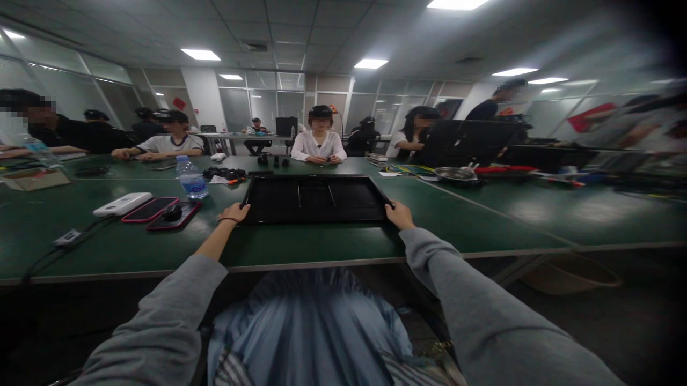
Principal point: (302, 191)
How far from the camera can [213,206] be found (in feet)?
1.924

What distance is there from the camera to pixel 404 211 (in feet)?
1.514

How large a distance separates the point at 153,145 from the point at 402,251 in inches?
90.98

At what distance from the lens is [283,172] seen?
3.788 feet

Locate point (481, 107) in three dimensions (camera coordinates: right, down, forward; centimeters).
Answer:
(237.4, -148.4, 220.0)

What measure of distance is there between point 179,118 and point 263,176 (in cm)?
164.5

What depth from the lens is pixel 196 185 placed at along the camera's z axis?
619mm

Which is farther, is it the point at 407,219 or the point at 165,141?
the point at 165,141

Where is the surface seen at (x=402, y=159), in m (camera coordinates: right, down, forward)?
(1.076, -0.474, 1.794)

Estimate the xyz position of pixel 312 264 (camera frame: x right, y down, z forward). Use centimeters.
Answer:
(1.8, 18.4, 31.9)

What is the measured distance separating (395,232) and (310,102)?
253.51 inches

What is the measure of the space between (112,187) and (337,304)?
4.533ft

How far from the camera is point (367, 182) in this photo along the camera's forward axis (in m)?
0.684

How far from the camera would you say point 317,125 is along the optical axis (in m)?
1.289

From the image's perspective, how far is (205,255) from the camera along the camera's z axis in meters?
0.301

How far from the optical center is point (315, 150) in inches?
61.20

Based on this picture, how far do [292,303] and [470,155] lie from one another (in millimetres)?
1607

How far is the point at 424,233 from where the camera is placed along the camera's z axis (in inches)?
14.55

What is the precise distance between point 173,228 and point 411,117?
2.049 m
